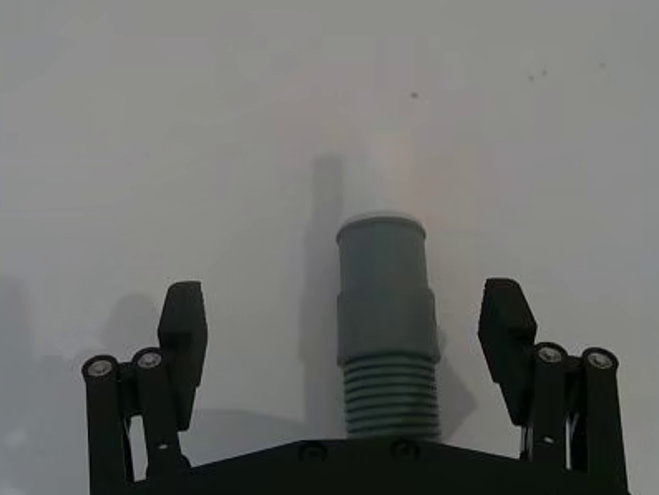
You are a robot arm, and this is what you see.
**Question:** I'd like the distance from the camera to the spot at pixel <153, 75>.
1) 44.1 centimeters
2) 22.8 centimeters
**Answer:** 2) 22.8 centimeters

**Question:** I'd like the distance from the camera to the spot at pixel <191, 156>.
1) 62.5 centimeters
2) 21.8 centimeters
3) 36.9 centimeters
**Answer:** 2) 21.8 centimeters

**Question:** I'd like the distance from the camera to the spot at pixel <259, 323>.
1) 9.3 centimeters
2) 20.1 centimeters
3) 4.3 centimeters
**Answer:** 2) 20.1 centimeters

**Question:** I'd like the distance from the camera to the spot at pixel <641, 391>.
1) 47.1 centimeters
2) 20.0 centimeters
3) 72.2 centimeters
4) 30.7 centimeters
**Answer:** 2) 20.0 centimeters

